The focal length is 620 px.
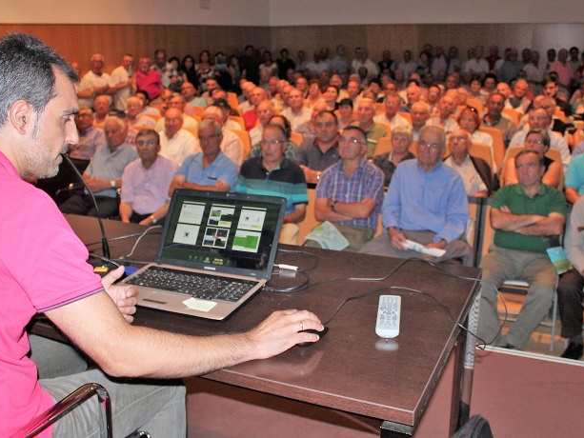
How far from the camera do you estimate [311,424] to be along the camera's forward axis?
248cm

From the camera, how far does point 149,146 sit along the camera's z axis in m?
4.64

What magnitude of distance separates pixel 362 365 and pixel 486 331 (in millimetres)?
2096

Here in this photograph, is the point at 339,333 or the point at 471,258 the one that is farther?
the point at 471,258

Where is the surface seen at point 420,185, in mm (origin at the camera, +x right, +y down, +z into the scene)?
(823, -217, 3952)

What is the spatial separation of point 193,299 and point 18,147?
686mm

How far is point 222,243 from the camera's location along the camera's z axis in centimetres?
206

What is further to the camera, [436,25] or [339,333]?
[436,25]

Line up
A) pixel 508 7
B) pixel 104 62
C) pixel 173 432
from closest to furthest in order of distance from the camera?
pixel 173 432
pixel 104 62
pixel 508 7

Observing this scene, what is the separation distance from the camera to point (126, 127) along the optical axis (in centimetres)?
552

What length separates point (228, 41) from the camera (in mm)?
14669

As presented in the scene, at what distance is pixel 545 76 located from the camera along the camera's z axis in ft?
42.9

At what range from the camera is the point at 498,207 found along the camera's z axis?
3.90 metres

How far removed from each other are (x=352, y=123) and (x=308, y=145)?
1305mm

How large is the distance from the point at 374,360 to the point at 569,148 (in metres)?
6.16

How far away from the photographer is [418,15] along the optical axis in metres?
14.1

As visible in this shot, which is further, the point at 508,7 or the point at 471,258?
the point at 508,7

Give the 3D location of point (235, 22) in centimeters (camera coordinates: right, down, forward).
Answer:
(-131, -457, 1433)

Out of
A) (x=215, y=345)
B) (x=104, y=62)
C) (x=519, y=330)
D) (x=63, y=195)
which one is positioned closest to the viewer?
(x=215, y=345)

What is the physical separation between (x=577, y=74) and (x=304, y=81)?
21.8 feet

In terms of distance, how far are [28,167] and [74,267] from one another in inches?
12.4

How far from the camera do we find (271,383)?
141 centimetres

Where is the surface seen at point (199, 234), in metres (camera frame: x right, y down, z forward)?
(-0.32, 0.05, 2.11)
